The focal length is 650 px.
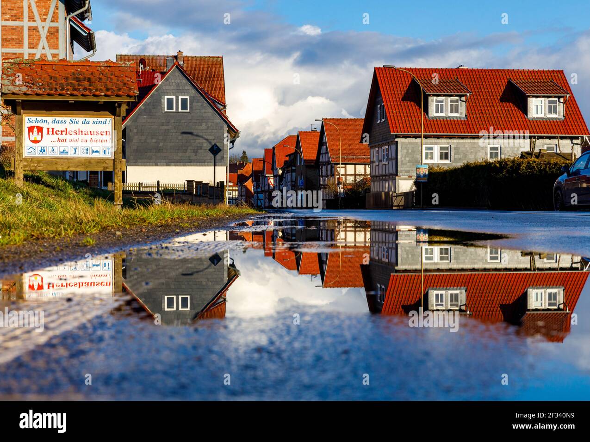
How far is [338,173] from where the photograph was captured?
207ft

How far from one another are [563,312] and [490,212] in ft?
69.4

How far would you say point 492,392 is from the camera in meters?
2.49

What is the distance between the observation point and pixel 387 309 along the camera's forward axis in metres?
4.18

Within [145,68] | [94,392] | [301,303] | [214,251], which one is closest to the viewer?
[94,392]

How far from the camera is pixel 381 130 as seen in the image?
48761mm

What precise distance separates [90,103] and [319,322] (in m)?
14.7

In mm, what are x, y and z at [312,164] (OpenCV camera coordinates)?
(2071, -6677, 76994)

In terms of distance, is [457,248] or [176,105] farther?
[176,105]

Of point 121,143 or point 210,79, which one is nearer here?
point 121,143

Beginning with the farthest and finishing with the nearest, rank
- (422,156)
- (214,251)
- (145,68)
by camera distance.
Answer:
(145,68) > (422,156) > (214,251)

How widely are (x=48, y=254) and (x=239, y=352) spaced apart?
4.85m

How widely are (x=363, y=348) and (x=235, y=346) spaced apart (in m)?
0.61

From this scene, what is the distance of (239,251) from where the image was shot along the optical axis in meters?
8.46

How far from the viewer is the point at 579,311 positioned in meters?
4.14

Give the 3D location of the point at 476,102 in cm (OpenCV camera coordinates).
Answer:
(1296, -848, 4668)

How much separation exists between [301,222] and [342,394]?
15.8 m

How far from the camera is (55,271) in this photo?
19.5ft

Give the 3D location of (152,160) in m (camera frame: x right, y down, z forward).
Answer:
(-9.40, -4.01, 43.16)

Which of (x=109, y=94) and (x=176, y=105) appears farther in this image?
(x=176, y=105)

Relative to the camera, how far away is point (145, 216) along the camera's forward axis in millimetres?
13393

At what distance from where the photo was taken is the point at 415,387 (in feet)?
8.30

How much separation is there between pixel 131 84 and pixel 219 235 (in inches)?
287
